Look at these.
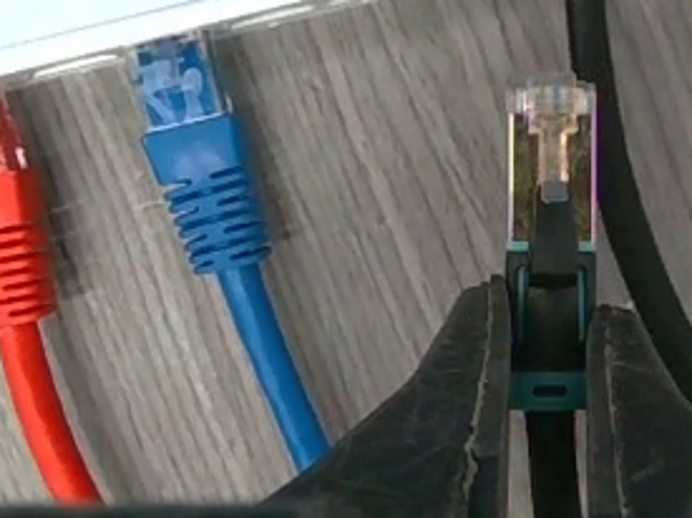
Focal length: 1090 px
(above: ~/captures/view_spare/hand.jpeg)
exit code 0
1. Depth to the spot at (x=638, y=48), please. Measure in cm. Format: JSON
{"value_cm": 17.0}
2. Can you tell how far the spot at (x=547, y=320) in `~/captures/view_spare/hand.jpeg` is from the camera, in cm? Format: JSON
{"value_cm": 13.0}
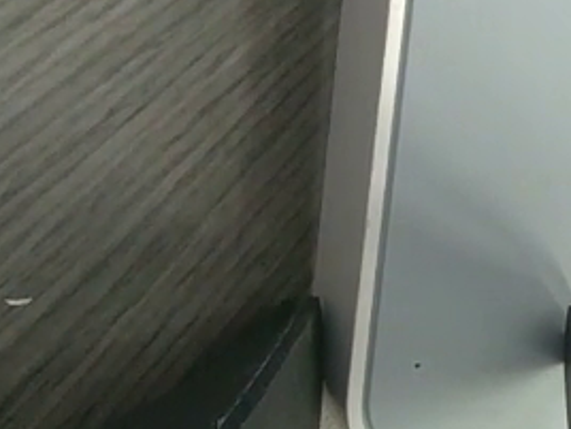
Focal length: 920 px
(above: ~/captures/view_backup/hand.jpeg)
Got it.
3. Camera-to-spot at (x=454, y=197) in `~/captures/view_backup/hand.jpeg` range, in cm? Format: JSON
{"value_cm": 13.5}
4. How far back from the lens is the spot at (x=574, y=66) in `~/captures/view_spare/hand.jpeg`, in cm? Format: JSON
{"value_cm": 16.3}
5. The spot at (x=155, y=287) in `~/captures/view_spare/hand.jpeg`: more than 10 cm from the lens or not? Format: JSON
{"value": true}
